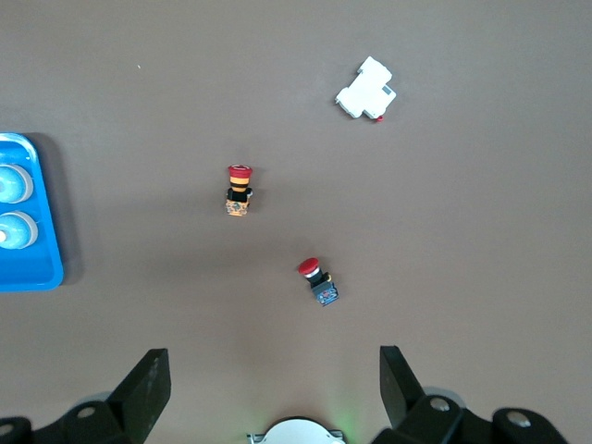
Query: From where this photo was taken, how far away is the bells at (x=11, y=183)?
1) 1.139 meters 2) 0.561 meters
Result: 2
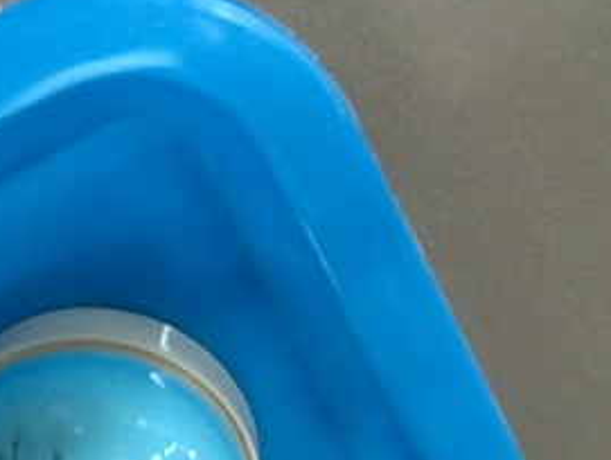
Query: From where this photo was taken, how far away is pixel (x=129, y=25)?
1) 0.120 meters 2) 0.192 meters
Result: 1
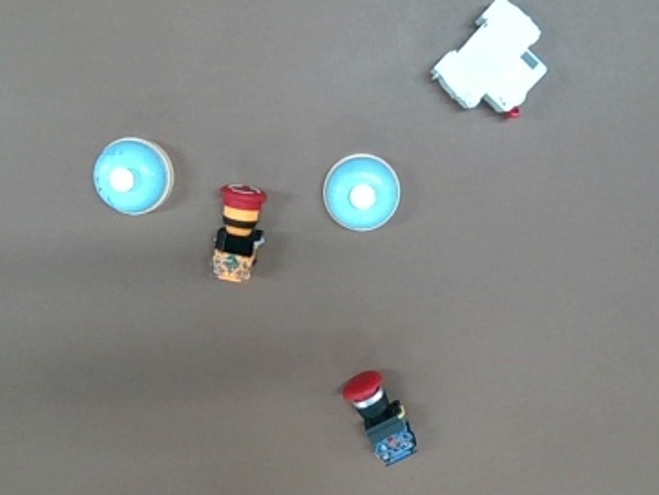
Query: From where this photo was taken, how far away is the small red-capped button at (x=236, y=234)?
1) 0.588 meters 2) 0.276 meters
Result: 1
